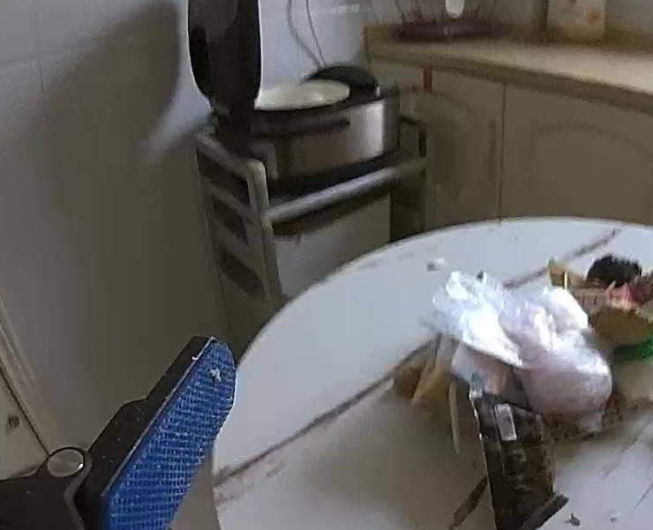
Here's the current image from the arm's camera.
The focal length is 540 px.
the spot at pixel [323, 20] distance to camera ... 127.6 centimetres
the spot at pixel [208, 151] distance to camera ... 115.9 centimetres
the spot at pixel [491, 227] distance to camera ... 63.9 centimetres
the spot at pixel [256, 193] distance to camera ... 106.3 centimetres
